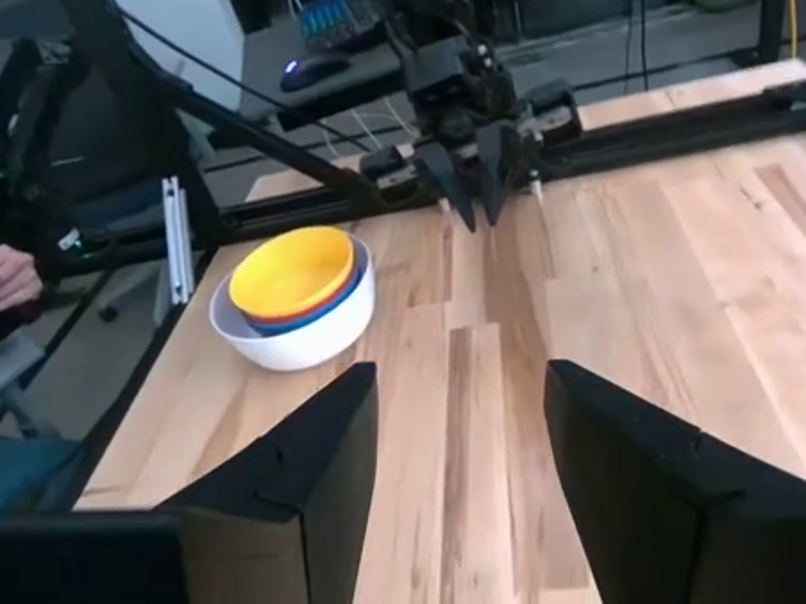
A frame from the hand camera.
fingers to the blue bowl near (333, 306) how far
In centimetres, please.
40 cm
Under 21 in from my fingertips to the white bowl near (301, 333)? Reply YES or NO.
YES
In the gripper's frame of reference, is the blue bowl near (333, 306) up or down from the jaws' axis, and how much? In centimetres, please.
14 cm down
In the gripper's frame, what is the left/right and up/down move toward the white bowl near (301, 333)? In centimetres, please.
11 cm to the left, 15 cm down
